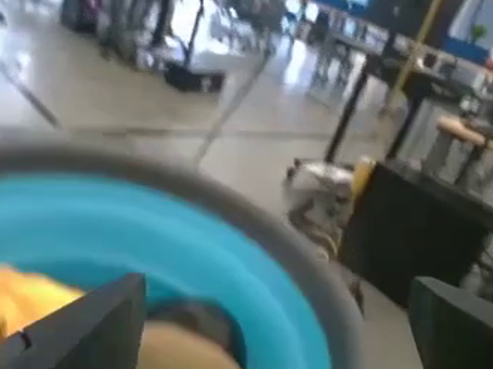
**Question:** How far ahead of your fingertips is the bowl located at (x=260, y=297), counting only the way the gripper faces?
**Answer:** approximately 10.2 cm

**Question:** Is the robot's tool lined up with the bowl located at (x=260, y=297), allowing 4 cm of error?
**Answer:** no

